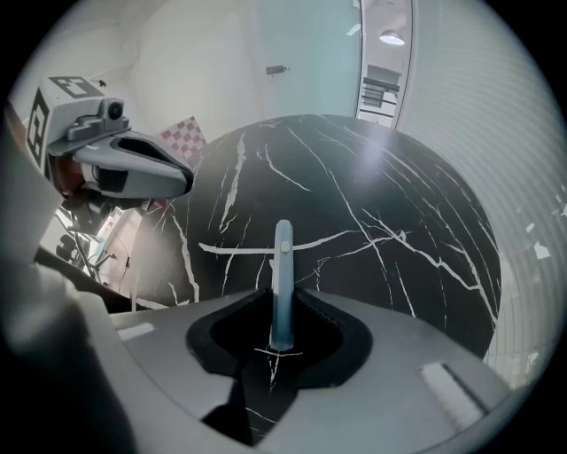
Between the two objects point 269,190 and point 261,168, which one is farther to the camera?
point 261,168

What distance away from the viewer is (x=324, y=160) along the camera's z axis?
230 mm

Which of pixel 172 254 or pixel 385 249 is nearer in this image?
pixel 385 249

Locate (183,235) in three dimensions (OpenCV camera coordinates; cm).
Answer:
(-14.4, 1.7, 16.4)

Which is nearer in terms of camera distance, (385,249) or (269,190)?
(385,249)

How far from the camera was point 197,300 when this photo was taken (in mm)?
113

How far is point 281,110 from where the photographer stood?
121.2cm

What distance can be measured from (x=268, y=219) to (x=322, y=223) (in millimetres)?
64

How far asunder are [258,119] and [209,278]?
1.79 metres

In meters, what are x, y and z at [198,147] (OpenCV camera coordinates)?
(-0.947, -0.846, 1.212)

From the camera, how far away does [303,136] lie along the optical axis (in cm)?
31.1

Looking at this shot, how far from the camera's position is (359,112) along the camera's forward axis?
1066mm

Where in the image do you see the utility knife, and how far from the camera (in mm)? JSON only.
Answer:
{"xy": [282, 285], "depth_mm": 100}

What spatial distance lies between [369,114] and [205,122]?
7.179 feet

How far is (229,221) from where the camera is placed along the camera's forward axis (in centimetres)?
16.9

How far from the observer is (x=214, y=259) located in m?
0.14

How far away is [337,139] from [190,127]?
1.56 metres

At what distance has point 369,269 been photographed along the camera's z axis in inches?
4.53
